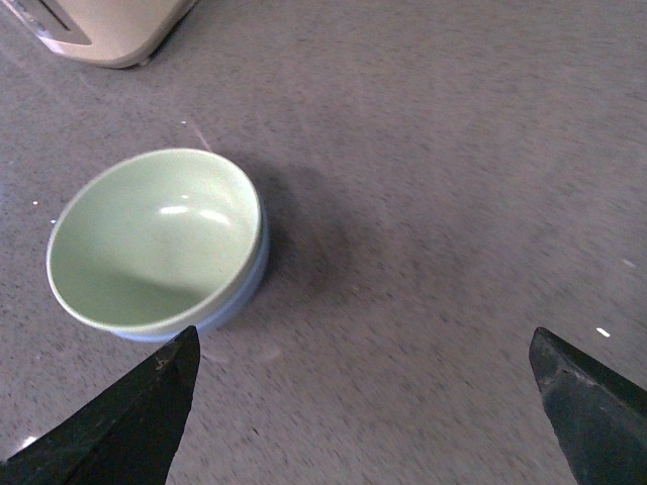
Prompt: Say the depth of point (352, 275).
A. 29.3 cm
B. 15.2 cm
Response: A.

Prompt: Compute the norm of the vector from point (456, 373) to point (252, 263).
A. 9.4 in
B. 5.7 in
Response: B.

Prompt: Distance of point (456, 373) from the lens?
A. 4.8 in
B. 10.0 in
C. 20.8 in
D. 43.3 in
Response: B.

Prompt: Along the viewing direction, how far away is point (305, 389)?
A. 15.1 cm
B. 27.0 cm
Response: B.

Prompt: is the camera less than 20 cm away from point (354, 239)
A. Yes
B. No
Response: B.

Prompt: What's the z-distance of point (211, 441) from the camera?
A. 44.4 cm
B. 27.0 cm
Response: B.

